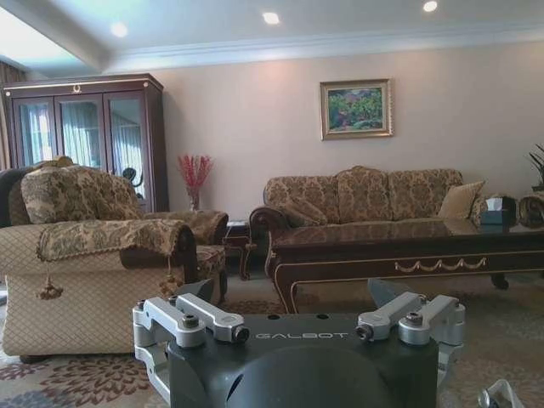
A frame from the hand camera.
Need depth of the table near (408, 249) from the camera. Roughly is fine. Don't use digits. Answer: five feet
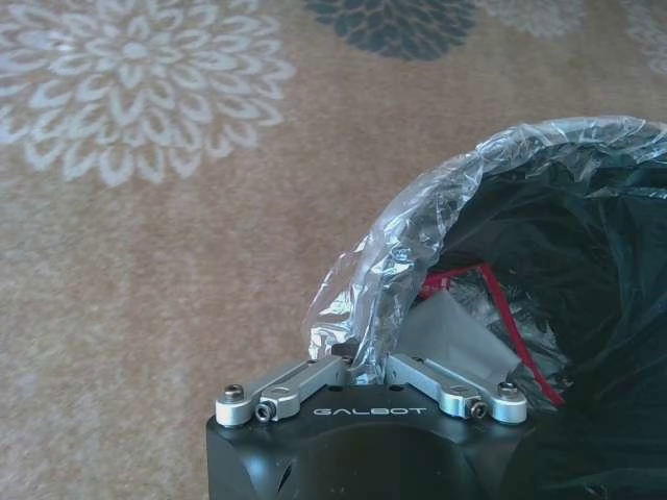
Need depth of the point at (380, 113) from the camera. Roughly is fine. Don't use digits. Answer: two feet
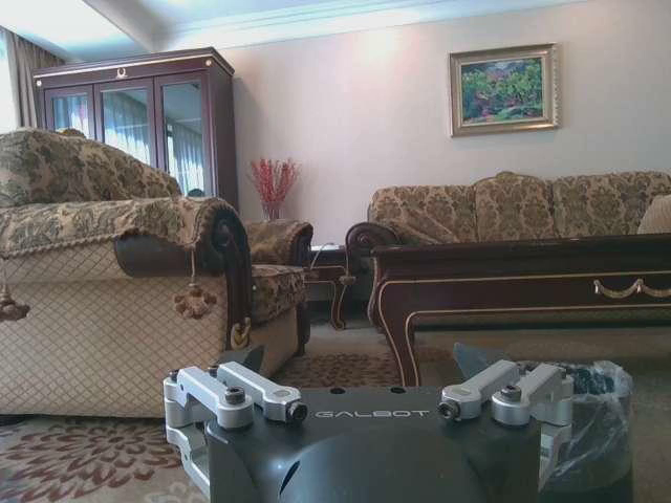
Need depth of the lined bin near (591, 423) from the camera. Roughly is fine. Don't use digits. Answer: two feet
